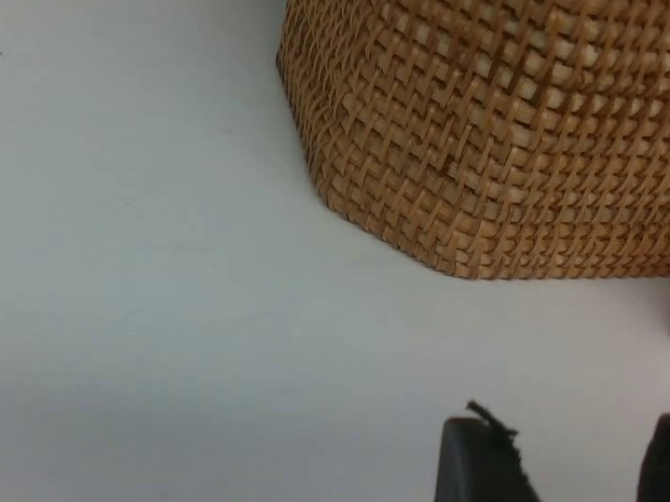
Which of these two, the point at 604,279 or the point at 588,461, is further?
the point at 604,279

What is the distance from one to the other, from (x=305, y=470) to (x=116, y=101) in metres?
0.172

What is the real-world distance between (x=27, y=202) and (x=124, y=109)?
67mm

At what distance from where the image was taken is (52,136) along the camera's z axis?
0.990ft

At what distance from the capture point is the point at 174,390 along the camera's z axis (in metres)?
0.238

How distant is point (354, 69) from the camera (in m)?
0.285

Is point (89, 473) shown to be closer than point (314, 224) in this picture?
Yes

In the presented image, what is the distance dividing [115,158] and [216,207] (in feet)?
0.138

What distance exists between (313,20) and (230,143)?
0.190 ft

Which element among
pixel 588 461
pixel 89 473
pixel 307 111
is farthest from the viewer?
pixel 307 111

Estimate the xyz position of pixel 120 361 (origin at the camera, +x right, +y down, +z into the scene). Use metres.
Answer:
(-0.062, 0.032, 0.239)

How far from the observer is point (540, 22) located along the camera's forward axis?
9.60 inches

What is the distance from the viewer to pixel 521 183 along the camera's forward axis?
0.277 m

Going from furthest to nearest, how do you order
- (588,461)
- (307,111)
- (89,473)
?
(307,111) → (588,461) → (89,473)

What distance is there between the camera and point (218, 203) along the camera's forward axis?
0.988ft

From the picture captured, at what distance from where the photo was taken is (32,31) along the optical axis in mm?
346

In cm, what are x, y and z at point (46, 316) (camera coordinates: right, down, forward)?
(-8.6, 1.9, 24.3)

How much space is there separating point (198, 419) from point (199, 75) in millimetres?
175

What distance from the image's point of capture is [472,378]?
27.6 cm

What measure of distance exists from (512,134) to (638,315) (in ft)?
0.331

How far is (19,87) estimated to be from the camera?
31.7cm

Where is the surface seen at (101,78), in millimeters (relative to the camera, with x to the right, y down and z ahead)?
(-95, -70, 336)

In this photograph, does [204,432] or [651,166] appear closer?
[204,432]
